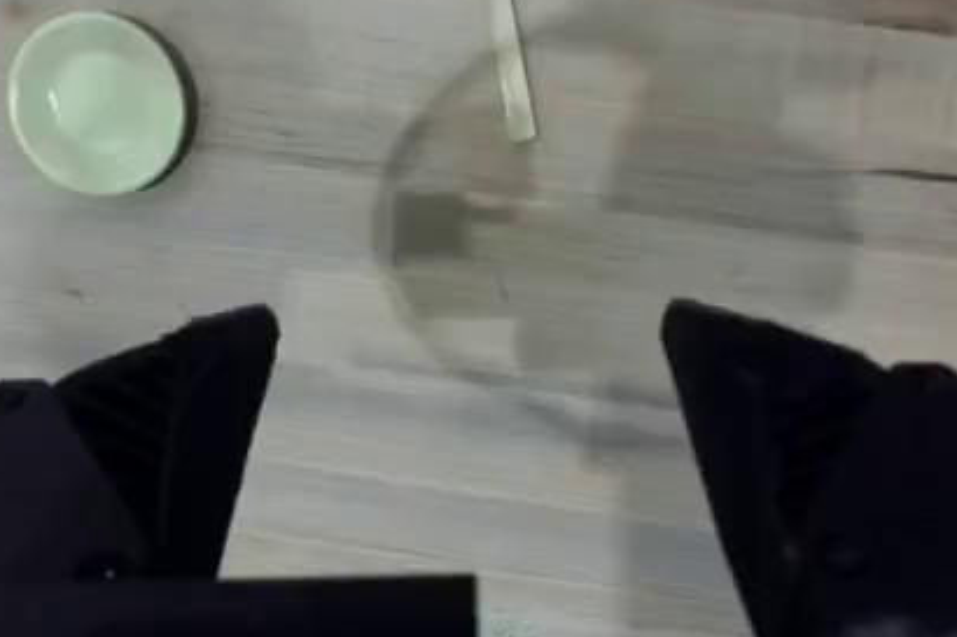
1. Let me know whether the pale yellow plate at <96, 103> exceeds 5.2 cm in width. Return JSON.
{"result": true}
